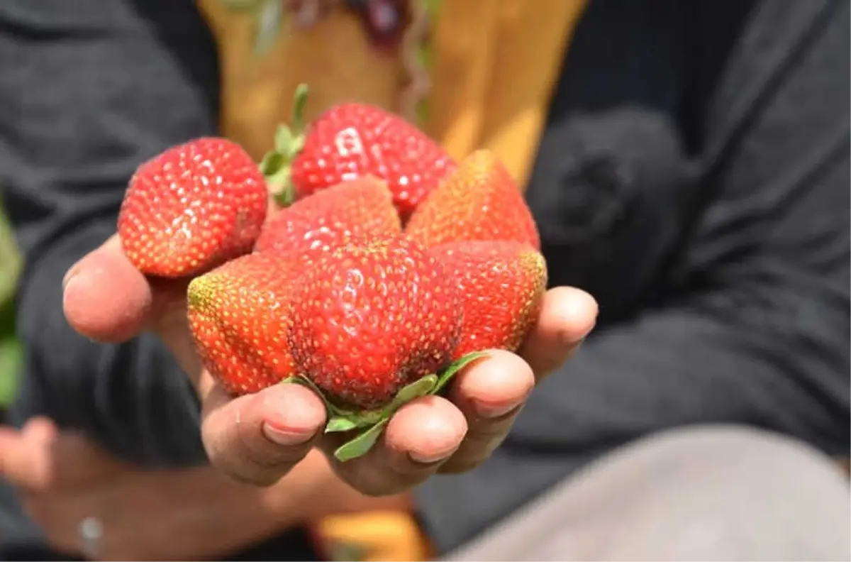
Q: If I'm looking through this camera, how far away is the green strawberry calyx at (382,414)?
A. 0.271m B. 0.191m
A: A
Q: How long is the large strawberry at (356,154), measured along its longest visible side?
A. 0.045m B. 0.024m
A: A
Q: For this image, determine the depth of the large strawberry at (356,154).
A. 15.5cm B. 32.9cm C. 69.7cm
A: B
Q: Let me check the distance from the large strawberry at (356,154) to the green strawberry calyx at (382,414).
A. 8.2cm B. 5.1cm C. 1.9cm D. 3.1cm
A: A
